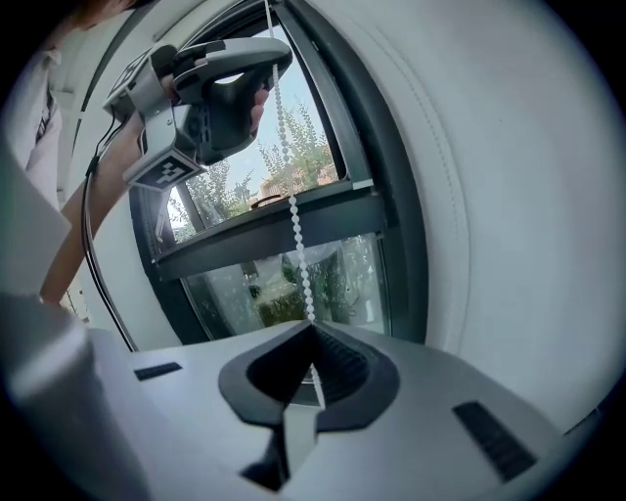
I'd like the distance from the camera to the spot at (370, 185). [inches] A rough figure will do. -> 8 in
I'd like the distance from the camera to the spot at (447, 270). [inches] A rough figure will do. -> 6 in
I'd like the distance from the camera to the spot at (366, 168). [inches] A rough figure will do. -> 8 in
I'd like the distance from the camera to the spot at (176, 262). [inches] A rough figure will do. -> 14 in
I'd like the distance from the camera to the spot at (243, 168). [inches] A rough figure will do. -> 19 in
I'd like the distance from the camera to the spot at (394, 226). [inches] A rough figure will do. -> 8 in
